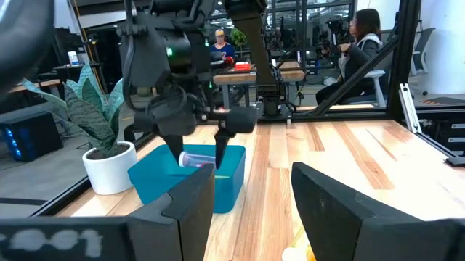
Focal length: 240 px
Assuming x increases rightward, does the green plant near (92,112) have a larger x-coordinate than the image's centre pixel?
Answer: no
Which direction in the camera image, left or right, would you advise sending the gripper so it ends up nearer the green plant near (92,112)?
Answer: left
